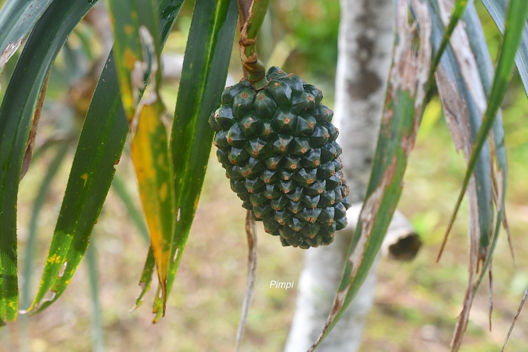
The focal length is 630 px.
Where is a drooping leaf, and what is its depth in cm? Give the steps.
Location: (155, 184)
Opposite edges: (147, 105), (164, 298)
Span in the image = √((164 − 147)² + (298 − 105)²) = 194 px
Physical span ≈ 15.1 cm
Depth = focal length × physical span / span in the image = 630 × 15.1 / 194 = 49.0 cm
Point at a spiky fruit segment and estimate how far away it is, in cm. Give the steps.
Location: (283, 157)
Opposite edges: (247, 79), (320, 244)
Span in the image = √((320 − 247)² + (244 − 79)²) = 180 px
Physical span ≈ 18.0 cm
Depth = focal length × physical span / span in the image = 630 × 18.0 / 180 = 63.0 cm
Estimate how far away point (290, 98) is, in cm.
62.0
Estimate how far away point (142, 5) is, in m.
0.48
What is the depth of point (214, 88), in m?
0.65
